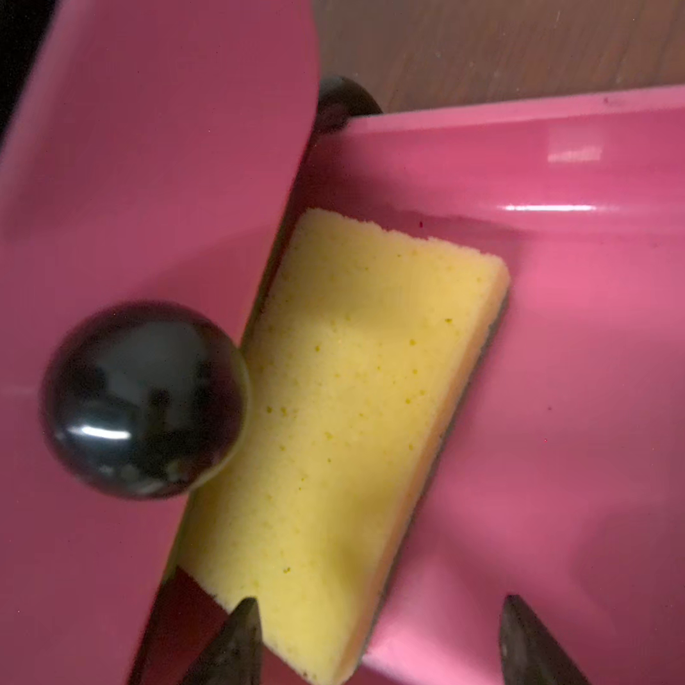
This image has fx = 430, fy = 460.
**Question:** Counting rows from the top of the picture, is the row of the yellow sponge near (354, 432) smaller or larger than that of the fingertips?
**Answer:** Smaller.

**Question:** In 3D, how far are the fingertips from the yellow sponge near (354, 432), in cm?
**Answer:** 4.6 centimetres.

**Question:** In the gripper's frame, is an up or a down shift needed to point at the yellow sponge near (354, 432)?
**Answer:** Up.

